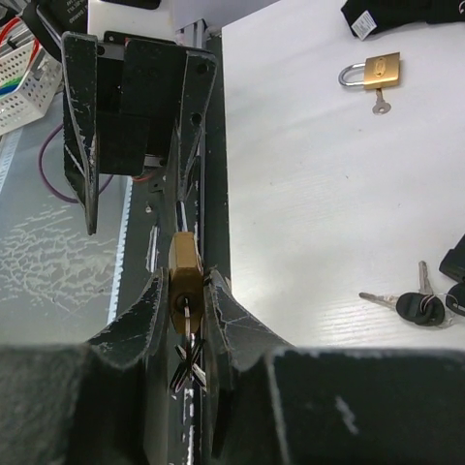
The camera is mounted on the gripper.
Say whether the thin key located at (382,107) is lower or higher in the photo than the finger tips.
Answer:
higher
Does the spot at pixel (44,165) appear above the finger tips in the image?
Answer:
yes
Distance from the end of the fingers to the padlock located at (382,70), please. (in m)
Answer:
0.450 m
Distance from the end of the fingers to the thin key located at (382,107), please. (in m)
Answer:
0.421 m
